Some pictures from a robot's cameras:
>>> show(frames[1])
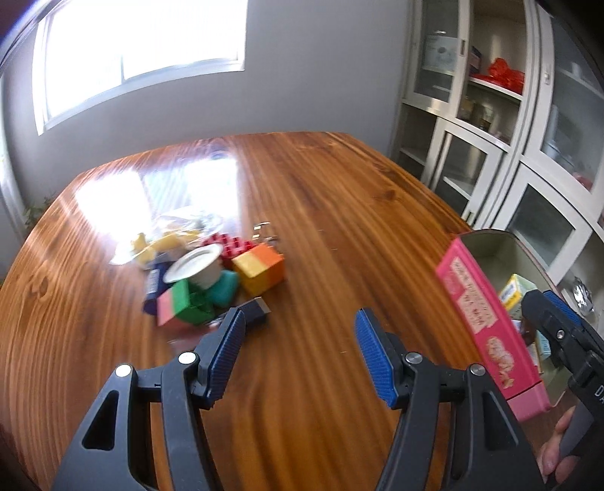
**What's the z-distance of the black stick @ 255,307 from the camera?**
about 0.192 m

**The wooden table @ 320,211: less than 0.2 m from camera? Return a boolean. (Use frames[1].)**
false

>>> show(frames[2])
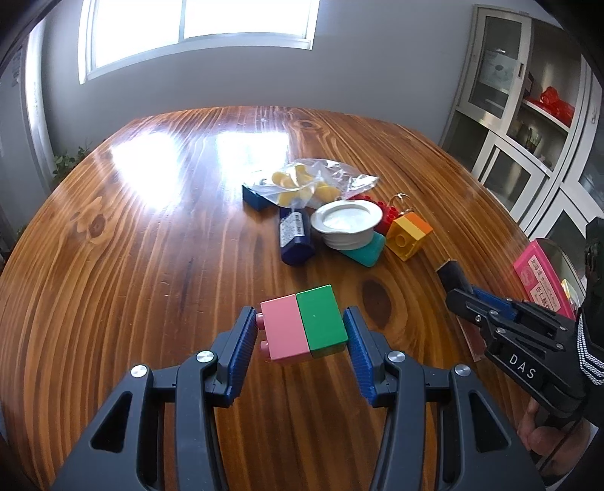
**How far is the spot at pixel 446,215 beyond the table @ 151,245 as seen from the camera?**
about 0.099 m

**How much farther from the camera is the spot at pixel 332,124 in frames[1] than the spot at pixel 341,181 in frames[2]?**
0.972 m

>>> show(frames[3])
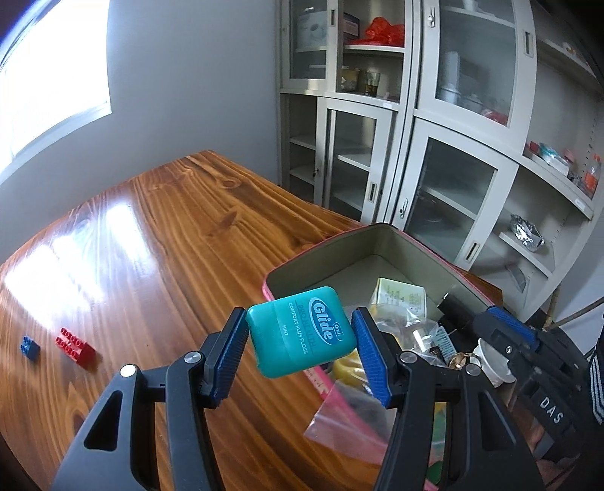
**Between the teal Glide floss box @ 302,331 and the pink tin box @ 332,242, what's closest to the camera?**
the teal Glide floss box

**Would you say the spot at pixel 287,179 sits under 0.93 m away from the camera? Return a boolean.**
false

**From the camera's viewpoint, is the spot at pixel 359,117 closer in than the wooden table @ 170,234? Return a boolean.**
false

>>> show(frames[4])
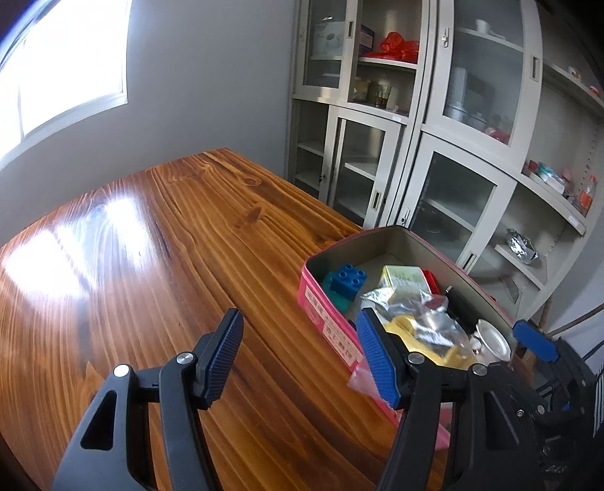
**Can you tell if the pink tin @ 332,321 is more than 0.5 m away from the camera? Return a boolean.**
false

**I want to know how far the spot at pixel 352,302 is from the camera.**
about 0.253 m

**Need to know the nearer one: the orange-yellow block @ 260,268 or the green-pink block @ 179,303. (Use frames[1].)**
the green-pink block

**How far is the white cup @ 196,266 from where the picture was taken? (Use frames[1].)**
about 0.200 m

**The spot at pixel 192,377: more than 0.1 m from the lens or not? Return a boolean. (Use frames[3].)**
false

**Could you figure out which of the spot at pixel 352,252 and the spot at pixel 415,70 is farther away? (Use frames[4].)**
the spot at pixel 415,70

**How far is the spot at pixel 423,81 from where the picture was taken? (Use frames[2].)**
about 0.924 m

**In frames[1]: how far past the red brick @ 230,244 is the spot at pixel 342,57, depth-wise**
about 0.671 m

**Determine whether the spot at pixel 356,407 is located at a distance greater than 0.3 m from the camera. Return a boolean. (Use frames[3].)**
false

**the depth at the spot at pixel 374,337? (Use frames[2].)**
about 0.088 m

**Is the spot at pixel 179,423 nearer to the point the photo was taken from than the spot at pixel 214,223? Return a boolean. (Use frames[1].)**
true

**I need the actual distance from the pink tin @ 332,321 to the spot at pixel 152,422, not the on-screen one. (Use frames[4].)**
about 0.206 m

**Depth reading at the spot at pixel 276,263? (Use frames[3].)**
about 0.300 m

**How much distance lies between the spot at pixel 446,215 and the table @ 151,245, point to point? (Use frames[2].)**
about 0.382 m

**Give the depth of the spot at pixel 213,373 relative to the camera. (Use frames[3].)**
about 0.068 m

